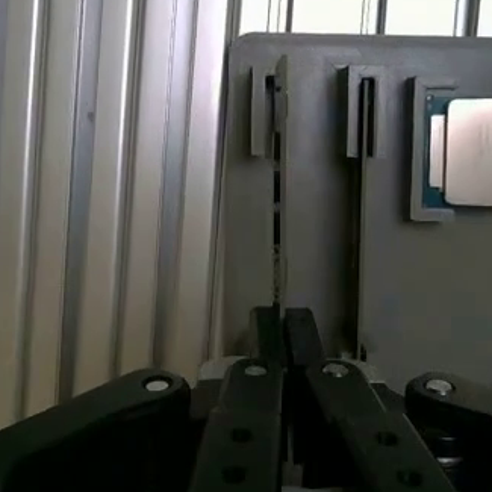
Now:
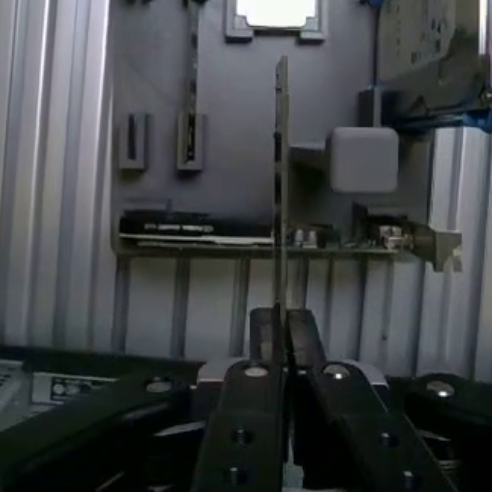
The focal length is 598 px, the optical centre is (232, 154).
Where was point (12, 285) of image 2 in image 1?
out of view
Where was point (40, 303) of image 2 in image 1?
out of view
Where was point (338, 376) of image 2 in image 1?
on the gripper
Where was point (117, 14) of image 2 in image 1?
[233, 171]
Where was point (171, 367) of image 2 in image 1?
out of view
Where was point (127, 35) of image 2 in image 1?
[247, 209]
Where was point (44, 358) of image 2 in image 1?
out of view
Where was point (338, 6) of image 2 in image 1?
out of view
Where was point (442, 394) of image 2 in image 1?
on the gripper
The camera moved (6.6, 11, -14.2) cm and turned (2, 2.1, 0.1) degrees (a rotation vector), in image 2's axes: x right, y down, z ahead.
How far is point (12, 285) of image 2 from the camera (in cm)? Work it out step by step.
Match in image 1: out of view, so can't triangulate
Depth ≈ 39.0 cm
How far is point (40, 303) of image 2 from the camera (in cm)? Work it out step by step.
Match in image 1: out of view, so can't triangulate
Depth ≈ 39.0 cm
